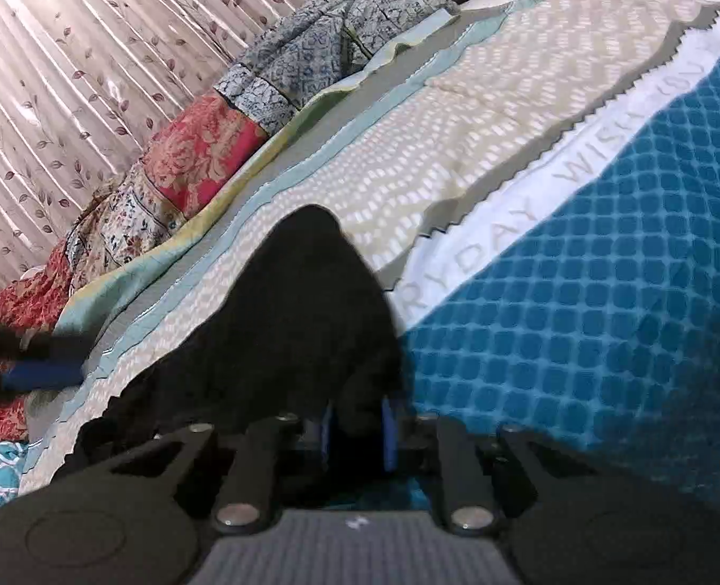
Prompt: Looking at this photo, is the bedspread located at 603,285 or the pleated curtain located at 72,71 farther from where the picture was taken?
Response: pleated curtain

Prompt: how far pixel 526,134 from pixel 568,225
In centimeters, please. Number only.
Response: 9.1

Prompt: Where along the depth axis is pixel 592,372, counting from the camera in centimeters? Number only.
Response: 11.3

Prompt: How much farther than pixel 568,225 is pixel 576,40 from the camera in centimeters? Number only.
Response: 9.8

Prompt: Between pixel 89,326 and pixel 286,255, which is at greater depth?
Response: pixel 89,326

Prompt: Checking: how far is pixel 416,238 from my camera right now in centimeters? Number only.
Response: 21.7

